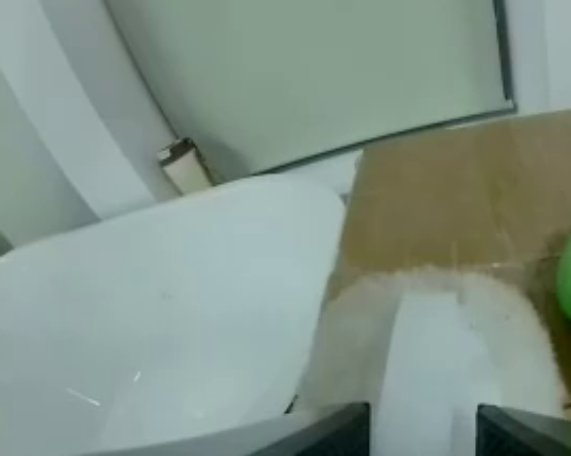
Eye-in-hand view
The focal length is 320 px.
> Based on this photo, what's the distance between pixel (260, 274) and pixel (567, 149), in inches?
23.6 inches.
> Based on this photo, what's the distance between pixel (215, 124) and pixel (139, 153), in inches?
7.5 inches.
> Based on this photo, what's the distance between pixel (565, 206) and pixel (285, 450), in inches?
10.9 inches.
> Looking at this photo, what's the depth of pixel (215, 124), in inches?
32.6 inches.
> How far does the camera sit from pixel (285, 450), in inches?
2.6 inches.
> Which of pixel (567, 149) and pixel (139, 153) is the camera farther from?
Pixel (139, 153).
